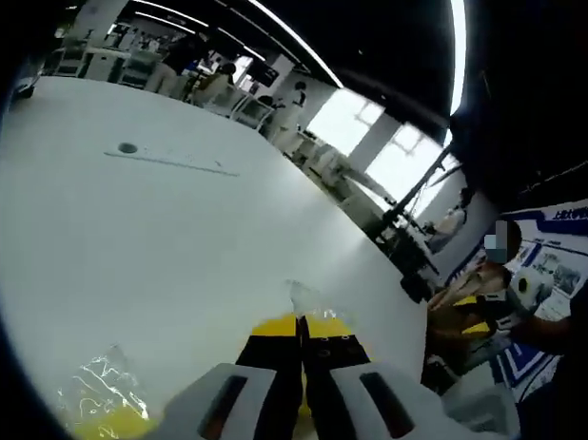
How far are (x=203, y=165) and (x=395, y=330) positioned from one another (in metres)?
0.506

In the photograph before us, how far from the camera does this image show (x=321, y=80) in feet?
16.852

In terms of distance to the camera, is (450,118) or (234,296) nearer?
(234,296)

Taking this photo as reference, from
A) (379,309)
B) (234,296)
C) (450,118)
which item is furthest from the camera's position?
(450,118)

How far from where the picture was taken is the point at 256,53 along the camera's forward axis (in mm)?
4879

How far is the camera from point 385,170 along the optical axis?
4.319 m

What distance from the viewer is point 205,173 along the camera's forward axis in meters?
0.357

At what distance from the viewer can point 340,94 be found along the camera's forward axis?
4875 millimetres

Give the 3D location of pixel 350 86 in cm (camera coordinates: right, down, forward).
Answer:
(155.7, -375.5, 460.9)

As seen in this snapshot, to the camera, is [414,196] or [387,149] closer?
[414,196]

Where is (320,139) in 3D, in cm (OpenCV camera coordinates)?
(66.4, -209.0, 488.7)

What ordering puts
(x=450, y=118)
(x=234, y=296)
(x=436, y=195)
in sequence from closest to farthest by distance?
1. (x=234, y=296)
2. (x=450, y=118)
3. (x=436, y=195)

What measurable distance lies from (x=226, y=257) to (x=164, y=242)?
80 mm

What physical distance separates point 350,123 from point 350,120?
0.301 feet

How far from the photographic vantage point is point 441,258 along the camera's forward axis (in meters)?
3.535

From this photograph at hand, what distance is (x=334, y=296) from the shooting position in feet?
0.992

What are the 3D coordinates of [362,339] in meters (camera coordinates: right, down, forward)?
(0.102, 0.180, 0.251)

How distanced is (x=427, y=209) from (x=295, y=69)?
601.0 cm

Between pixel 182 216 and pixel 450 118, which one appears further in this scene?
pixel 450 118

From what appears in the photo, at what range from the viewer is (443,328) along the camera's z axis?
1.953 ft

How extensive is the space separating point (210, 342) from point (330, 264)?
279 mm

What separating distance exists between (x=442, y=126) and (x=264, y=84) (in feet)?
11.896

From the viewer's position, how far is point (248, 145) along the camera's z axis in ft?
2.266
